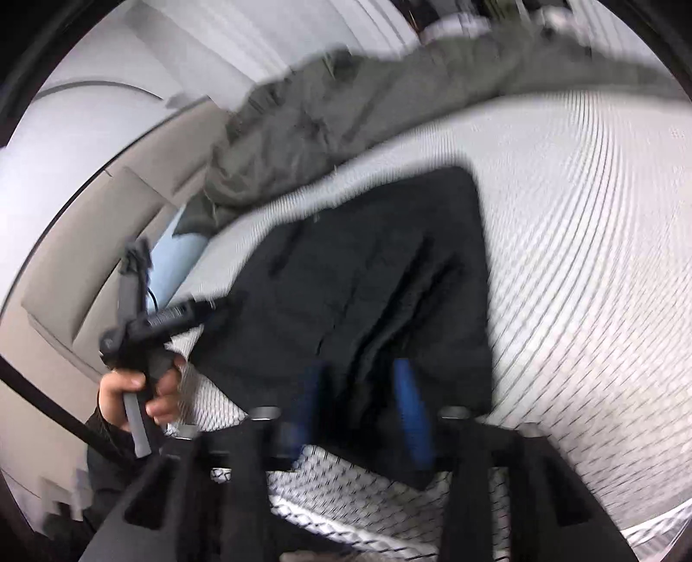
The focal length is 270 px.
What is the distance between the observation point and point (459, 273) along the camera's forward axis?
17.8cm

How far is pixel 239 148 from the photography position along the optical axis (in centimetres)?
65.1

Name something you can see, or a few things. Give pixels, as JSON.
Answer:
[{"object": "black pants", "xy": [368, 277]}]

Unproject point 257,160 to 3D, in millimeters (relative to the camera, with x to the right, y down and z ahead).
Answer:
(-258, -361, 610)

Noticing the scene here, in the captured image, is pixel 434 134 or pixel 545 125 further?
pixel 434 134

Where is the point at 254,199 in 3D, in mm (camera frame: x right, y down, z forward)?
(-273, -261, 655)

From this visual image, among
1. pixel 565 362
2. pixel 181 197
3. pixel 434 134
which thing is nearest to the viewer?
pixel 565 362

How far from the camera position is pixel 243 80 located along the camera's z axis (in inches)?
52.29

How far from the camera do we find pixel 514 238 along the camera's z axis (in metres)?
0.179

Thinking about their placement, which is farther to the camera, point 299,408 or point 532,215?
point 532,215

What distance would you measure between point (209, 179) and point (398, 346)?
0.826 m

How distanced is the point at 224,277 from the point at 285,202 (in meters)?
0.229

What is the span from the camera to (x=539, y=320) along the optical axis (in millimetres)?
134

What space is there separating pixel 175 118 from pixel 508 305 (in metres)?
2.017

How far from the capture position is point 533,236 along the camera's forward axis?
0.553ft

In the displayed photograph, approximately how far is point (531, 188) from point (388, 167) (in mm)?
252

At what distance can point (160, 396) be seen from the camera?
0.219 m

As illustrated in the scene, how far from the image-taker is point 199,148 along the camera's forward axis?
1.281 meters
